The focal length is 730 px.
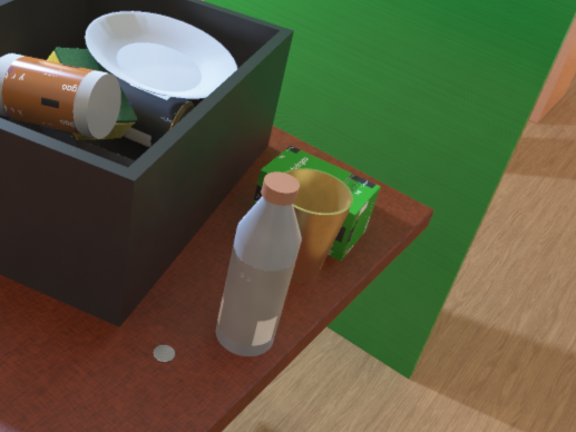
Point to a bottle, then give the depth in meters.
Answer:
[47, 94], 0.690 meters

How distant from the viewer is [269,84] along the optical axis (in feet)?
2.89

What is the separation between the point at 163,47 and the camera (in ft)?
2.90

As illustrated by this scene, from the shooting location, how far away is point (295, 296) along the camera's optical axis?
767 millimetres

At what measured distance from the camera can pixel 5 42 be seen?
0.82 metres

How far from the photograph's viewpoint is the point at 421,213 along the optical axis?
3.093 ft

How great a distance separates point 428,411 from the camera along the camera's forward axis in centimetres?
147.9

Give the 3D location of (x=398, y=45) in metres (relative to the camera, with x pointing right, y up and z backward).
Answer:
(0.187, 0.291, -1.238)

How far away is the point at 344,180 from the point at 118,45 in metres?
0.31

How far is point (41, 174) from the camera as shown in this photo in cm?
61.3

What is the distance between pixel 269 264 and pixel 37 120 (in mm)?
286

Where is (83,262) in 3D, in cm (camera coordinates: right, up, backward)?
(-18.6, -4.2, -65.2)

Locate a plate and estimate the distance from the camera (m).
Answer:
(159, 54), 0.869 m

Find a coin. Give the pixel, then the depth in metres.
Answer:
(164, 353), 0.665 metres

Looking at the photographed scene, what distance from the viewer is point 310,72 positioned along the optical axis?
135.9cm
